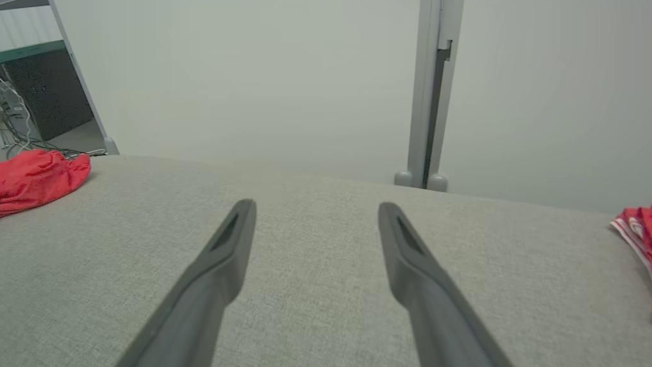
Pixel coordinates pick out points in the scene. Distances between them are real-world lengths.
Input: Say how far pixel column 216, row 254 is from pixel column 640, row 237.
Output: 37.5 cm.
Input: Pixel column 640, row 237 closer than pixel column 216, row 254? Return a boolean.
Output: False
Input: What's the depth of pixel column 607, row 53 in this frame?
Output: 46.5 cm.
